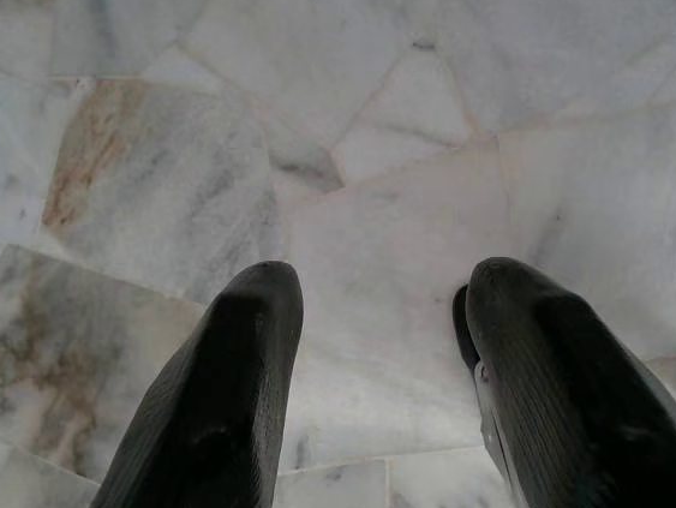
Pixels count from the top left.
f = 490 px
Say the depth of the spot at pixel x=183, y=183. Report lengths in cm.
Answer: about 77.5 cm
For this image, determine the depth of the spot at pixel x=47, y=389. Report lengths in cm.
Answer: about 83.2 cm
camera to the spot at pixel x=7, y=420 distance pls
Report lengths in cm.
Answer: about 85.0 cm
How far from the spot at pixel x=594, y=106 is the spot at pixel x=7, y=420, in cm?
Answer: about 104.7 cm
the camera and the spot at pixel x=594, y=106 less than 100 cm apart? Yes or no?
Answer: yes
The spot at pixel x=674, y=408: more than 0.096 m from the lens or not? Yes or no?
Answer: no
